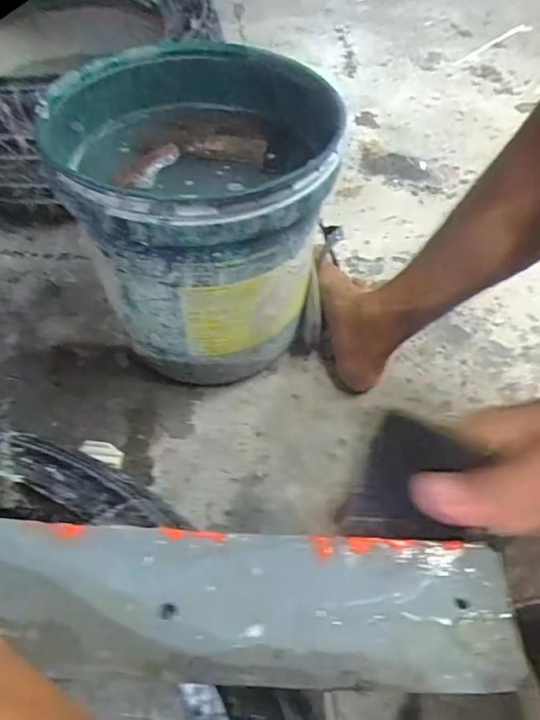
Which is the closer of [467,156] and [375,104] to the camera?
[467,156]

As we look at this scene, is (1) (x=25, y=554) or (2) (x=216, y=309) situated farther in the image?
(2) (x=216, y=309)

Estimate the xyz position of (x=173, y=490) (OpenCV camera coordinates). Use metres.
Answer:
(-0.116, 0.157, 0.616)

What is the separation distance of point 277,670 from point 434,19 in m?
1.81

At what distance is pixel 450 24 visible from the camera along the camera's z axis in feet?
4.75

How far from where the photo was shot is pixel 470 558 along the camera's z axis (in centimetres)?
22.9

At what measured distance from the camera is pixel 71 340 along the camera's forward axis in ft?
2.47

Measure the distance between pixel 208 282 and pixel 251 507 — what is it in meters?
0.27

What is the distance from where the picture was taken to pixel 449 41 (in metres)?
1.39

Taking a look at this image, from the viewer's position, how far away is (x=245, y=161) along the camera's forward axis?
592 millimetres

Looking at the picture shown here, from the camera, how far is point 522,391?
28.06 inches

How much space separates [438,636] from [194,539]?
0.11 m

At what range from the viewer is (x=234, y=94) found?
0.65 meters

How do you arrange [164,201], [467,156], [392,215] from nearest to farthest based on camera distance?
[164,201]
[392,215]
[467,156]

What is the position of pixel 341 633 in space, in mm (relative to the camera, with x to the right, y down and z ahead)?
(30, 114, 213)

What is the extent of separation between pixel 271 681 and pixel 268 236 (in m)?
0.38

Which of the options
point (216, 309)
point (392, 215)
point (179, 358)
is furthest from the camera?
point (392, 215)

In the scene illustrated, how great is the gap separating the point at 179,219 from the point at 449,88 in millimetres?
1102

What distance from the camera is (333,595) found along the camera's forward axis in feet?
0.73

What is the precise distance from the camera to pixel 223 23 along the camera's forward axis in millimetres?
1599

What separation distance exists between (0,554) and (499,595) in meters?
0.22

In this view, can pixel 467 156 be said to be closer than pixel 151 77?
No

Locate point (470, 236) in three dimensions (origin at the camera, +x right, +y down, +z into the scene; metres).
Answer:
(0.220, -0.135, 0.560)
